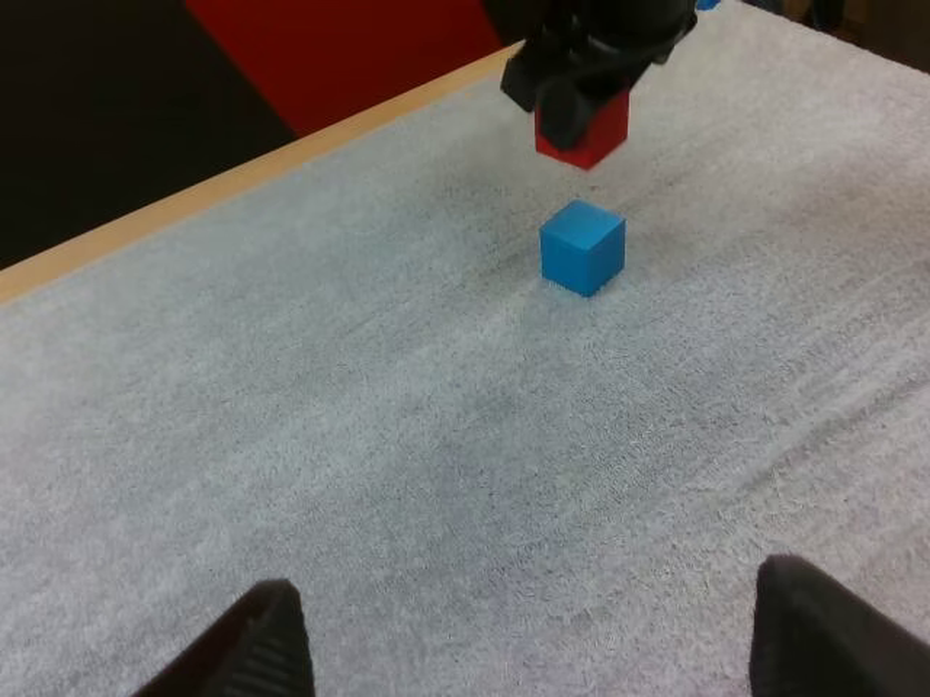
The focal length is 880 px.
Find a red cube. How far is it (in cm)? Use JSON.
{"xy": [606, 129], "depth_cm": 47.5}
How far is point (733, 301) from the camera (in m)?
0.557
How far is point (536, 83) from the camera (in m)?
0.423
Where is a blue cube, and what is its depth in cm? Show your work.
Position in the image: (583, 246)
Opposite edges: (566, 287), (598, 206)
Span in the image = sqrt((598 - 566)**2 + (287 - 206)**2) = 87 px
Physical span ~ 5.6 cm
Depth = focal length * physical span / span in the image = 880 * 5.6 / 87 = 56.6 cm
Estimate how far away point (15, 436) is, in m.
0.544
